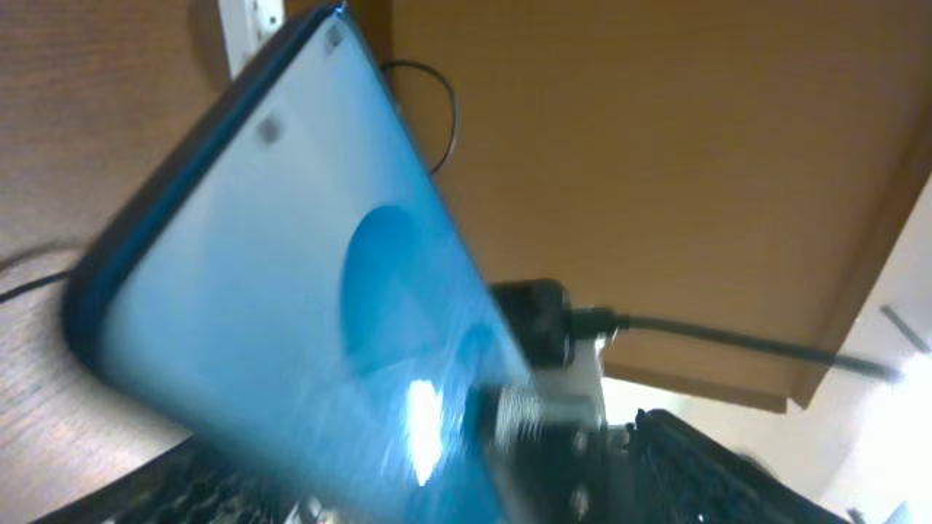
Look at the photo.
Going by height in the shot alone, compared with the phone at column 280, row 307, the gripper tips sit lower.
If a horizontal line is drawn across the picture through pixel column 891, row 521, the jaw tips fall above it.
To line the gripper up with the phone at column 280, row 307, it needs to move 1 inch left.
